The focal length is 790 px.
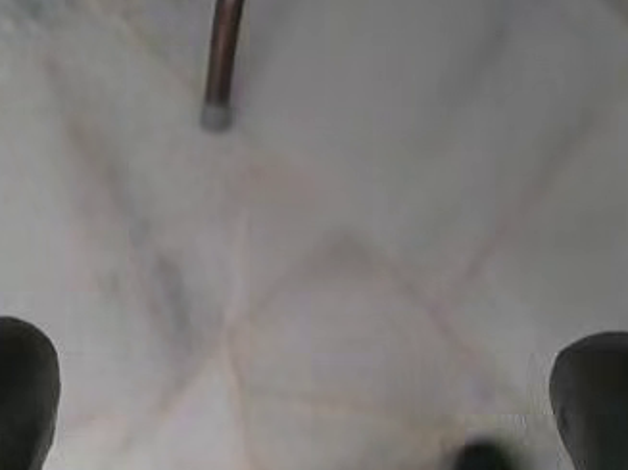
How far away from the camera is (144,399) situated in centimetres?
62.2

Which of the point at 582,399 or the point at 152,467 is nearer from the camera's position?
the point at 582,399

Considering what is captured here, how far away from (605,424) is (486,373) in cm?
55.3

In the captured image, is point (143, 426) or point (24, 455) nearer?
point (24, 455)

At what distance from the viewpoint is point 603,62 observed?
66.7 cm

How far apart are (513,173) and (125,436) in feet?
1.25

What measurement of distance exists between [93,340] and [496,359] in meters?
0.33

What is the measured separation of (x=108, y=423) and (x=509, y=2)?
0.48 meters

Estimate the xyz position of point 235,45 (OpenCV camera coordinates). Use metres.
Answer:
(-0.061, -0.144, 0.613)

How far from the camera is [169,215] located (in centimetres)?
64.7

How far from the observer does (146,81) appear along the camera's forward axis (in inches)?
26.19

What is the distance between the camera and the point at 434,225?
64.4cm

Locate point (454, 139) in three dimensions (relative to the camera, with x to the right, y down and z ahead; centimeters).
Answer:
(11.2, -7.6, 65.6)

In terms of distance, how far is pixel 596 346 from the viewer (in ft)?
0.33

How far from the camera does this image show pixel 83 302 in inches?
25.04

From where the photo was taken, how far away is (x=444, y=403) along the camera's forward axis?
622mm
